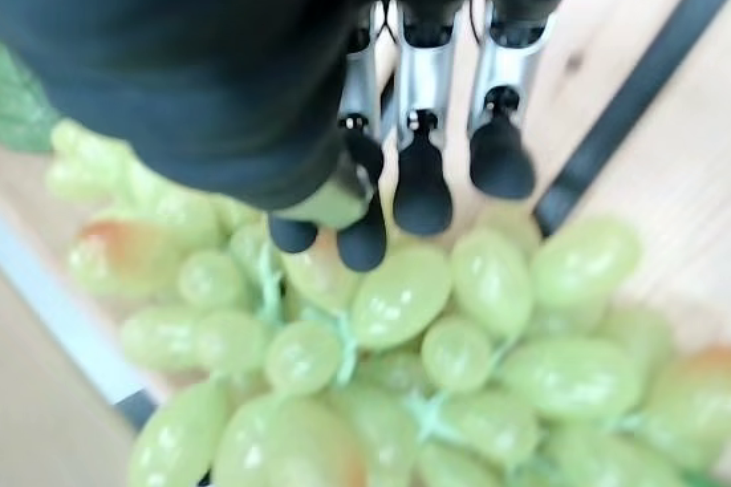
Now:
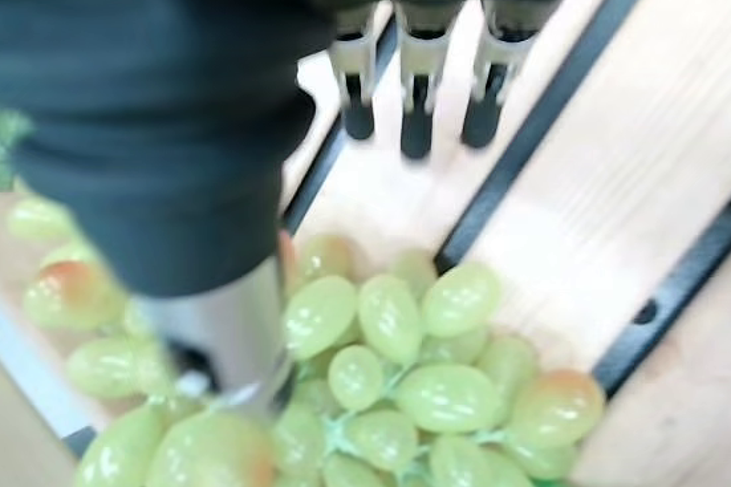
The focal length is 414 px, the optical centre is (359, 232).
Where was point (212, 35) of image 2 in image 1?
on the gripper
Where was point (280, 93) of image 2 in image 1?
on the gripper
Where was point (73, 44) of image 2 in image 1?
out of view
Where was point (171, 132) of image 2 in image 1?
on the gripper
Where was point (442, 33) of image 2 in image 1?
on the gripper
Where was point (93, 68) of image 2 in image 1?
out of view
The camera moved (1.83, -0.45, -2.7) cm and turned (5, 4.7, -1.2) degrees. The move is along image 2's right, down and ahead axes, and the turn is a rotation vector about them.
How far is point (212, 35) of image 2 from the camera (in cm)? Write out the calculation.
Match in image 1: it moves with the camera, so can't triangulate
Estimated depth ~ 4.2 cm
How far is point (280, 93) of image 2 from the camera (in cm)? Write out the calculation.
Match in image 1: it moves with the camera, so can't triangulate
Estimated depth ~ 5.2 cm
